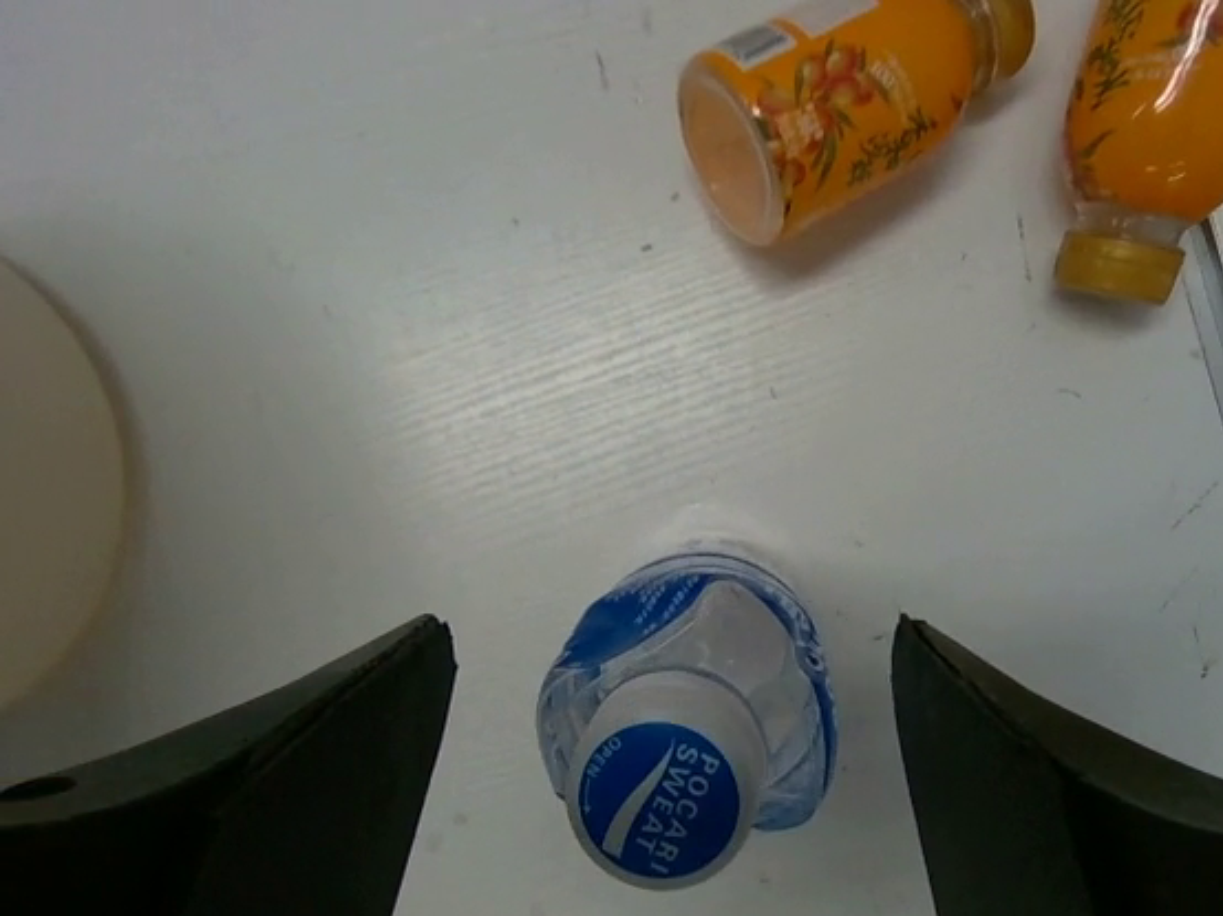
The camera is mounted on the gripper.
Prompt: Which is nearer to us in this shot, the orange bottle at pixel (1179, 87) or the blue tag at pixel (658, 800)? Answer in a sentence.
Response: Of the blue tag at pixel (658, 800) and the orange bottle at pixel (1179, 87), the one nearer the lens is the blue tag.

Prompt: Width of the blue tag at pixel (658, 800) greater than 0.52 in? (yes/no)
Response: Yes

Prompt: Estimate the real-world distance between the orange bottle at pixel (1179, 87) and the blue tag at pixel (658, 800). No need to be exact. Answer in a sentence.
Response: The real-world distance between the orange bottle at pixel (1179, 87) and the blue tag at pixel (658, 800) is approximately 11 in.

